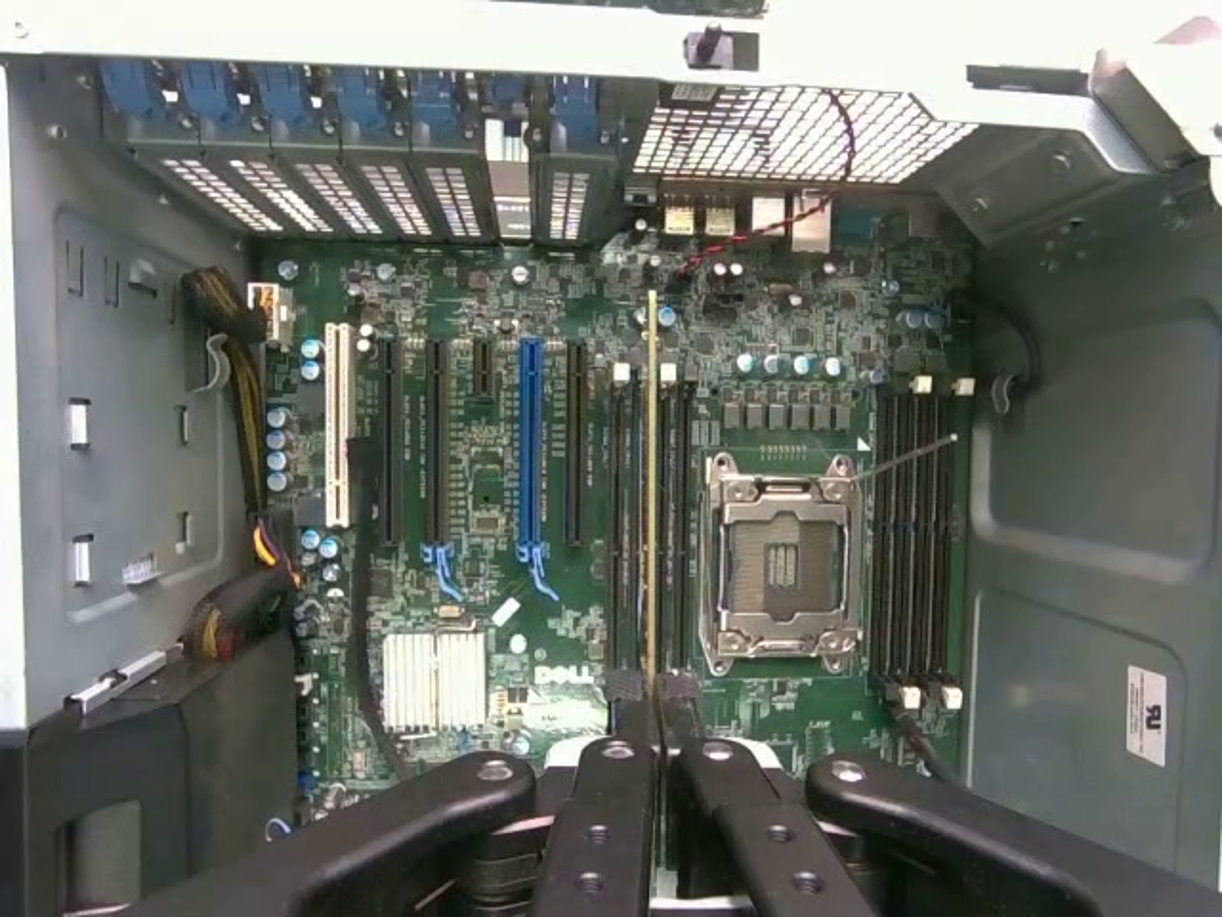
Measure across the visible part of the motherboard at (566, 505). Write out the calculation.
Real size ≈ 30.9 cm
Endpoints: (296, 529), (966, 470)
Apparent size = √((966 - 296)² + (529 - 470)²) = 673 px
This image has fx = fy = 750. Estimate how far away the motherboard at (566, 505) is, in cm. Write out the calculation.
Depth = focal length × real size / apparent size = 750 × 30.9 / 673 = 34.4 cm
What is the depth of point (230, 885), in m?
0.075
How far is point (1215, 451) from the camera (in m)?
0.229
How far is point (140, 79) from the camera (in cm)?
19.8
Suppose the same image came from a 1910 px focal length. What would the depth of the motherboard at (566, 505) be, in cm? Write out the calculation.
Depth = focal length × real size / apparent size = 1910 × 30.9 / 673 = 87.7 cm
